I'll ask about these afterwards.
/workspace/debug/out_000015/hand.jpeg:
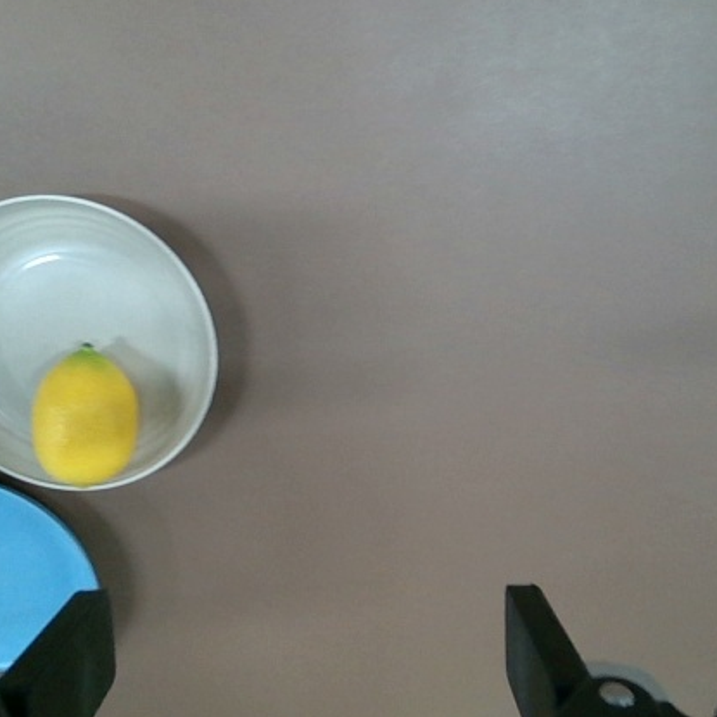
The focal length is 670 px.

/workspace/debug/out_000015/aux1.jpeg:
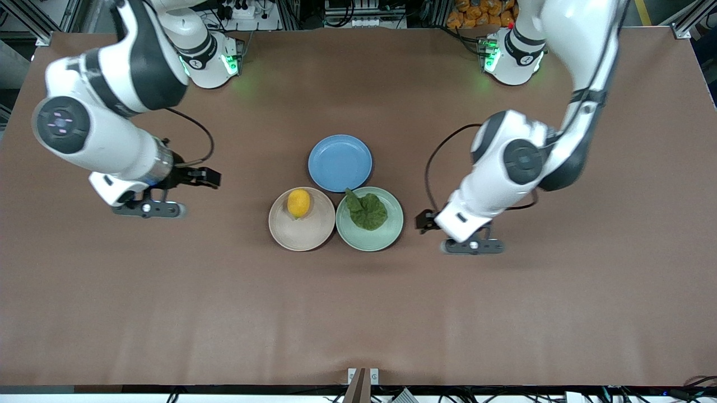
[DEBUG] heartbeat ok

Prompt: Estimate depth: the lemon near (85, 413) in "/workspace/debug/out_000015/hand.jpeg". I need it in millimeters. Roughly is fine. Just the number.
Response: 394

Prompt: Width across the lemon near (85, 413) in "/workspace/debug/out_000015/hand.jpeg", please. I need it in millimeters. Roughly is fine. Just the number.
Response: 61

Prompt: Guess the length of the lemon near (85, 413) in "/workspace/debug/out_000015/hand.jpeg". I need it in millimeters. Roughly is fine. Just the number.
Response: 86

